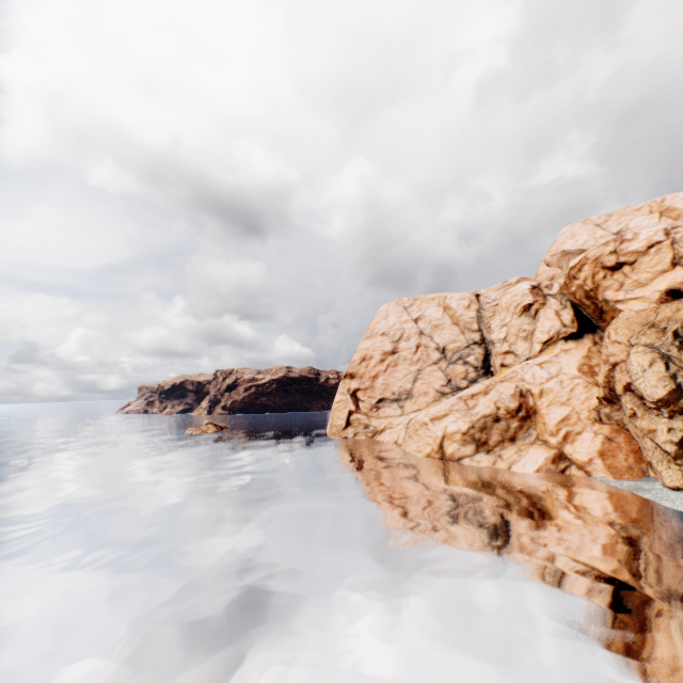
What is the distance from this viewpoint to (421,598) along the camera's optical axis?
1375cm

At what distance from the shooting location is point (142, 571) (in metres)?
16.5

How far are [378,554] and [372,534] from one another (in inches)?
96.9

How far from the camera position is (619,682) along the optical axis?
381 inches

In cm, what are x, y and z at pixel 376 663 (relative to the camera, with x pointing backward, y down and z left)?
(-1062, 1001, -108)

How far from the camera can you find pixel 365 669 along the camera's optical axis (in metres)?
10.4

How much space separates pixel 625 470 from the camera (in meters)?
29.3

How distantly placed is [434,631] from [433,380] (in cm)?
5206

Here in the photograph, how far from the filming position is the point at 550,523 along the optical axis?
20.5 m

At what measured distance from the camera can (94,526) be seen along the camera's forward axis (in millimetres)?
22203

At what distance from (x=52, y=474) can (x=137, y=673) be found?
3663 centimetres

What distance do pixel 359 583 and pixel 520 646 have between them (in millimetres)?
6339

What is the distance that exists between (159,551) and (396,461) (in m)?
25.1

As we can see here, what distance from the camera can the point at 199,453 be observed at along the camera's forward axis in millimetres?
46688

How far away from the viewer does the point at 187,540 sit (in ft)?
64.8

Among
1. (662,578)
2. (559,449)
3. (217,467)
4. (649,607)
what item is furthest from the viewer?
(217,467)

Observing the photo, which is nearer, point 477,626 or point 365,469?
point 477,626

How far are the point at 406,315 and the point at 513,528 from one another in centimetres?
5575

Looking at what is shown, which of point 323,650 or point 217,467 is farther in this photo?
point 217,467

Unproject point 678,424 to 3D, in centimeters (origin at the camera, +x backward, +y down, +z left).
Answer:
(-2373, 575, -2340)

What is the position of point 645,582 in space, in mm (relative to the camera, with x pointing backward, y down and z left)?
(-14383, 10135, -12787)

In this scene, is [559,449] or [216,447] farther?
[216,447]

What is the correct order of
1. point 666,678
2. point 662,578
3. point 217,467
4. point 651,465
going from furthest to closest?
point 217,467 > point 651,465 > point 662,578 > point 666,678
